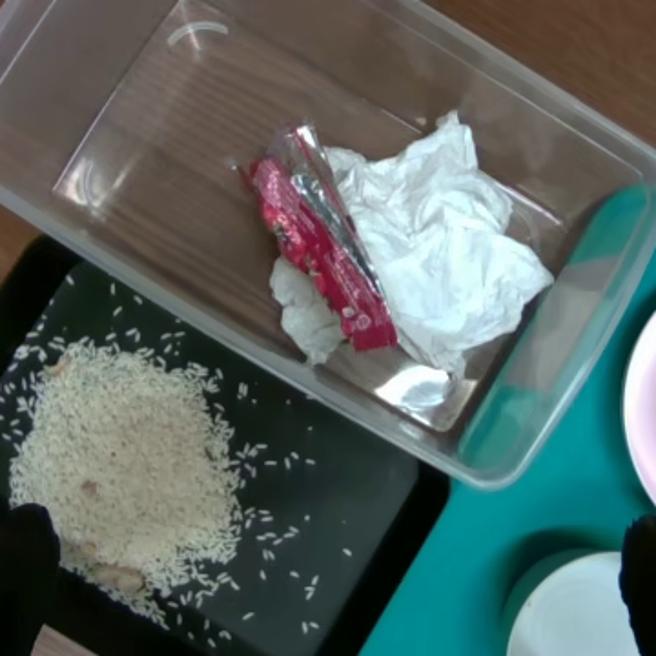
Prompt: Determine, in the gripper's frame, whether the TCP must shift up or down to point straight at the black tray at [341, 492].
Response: Down

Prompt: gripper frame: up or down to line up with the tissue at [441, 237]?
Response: Down

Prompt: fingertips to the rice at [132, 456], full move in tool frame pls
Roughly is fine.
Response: 13 centimetres to the left; 15 centimetres down; 21 centimetres forward

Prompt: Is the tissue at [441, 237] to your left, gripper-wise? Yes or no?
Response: No

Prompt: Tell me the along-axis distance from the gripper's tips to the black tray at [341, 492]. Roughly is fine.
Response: 21 centimetres

